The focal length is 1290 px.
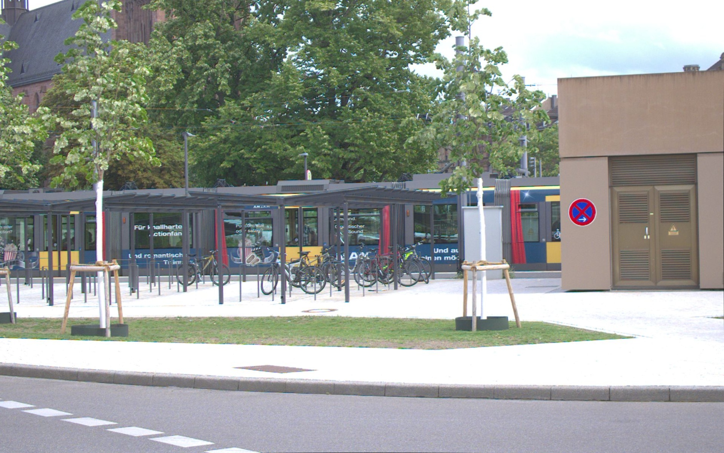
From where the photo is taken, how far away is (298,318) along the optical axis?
25.7 m

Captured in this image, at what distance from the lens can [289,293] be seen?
105 feet

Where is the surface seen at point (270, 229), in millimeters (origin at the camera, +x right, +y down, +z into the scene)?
(-2951, 239, 42928)

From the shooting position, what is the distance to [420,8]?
72802 mm

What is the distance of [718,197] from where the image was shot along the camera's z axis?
26.8 m

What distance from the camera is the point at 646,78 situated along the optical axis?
27.2 m

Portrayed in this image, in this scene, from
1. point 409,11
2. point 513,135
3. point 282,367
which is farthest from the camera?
point 409,11

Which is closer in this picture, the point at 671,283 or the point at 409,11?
the point at 671,283

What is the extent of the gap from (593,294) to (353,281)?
9.19 metres

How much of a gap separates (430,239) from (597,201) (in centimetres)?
865

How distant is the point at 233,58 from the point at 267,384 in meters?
68.6

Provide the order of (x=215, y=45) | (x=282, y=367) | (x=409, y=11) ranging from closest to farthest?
(x=282, y=367) < (x=409, y=11) < (x=215, y=45)

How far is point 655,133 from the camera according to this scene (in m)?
27.1

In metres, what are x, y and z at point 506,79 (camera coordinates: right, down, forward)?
(2.46, -2.36, 21.58)

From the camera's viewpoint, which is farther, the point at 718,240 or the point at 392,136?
the point at 392,136

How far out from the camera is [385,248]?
3465 cm

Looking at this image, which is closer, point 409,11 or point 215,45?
point 409,11

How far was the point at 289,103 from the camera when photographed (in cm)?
7711

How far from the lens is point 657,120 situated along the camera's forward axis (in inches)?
1068

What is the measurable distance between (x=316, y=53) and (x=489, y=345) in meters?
57.2

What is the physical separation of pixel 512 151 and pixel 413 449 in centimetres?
1285

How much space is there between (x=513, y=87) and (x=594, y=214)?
7186mm

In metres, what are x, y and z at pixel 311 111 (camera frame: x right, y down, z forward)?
(-2.83, -6.41, 75.96)
